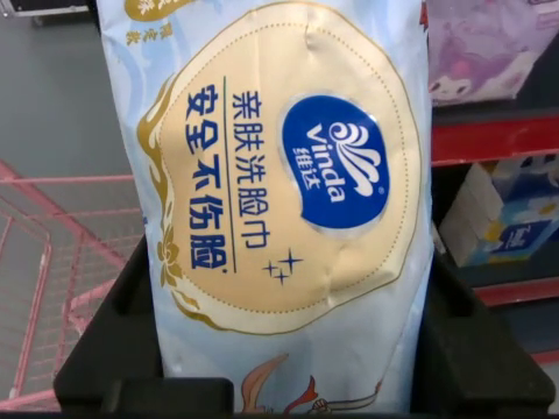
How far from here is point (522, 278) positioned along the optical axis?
0.748 m

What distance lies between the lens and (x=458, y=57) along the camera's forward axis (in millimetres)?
342

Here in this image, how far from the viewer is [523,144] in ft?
1.330

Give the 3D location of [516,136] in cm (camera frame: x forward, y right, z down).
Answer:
(40.1, 23.2, -7.2)

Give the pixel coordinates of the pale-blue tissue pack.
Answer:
(285, 151)

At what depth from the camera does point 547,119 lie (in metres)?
0.398

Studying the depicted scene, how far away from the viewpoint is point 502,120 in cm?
39.3

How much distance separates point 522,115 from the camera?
0.396m

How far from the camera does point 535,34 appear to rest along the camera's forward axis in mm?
340

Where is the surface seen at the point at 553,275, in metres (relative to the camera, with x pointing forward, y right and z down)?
(0.756, 0.507, 0.123)

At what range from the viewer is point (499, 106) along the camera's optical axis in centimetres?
40.1
